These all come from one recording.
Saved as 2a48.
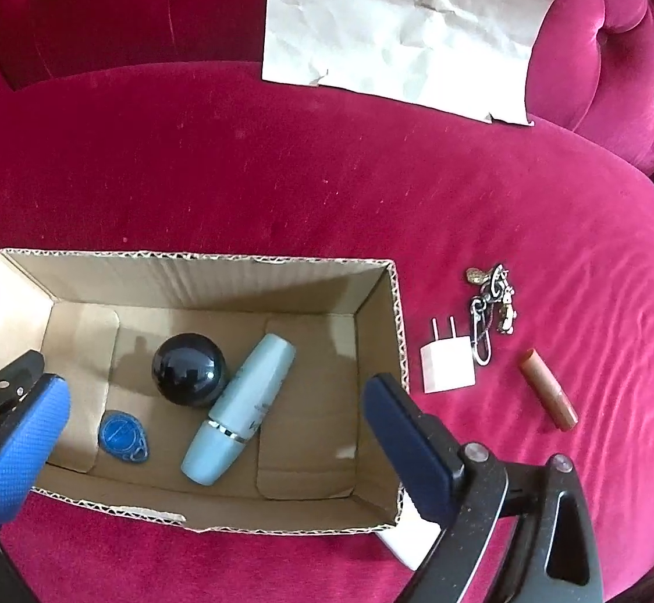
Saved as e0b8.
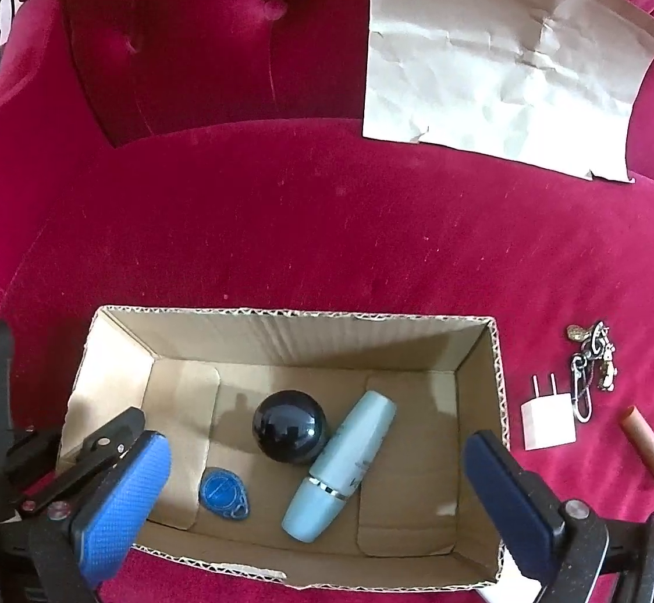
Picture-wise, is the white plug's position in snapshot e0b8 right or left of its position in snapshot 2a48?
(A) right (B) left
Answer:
A
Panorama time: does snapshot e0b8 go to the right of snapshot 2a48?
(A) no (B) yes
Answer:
A
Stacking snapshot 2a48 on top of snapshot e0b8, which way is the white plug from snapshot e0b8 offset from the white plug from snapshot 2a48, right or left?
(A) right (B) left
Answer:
A
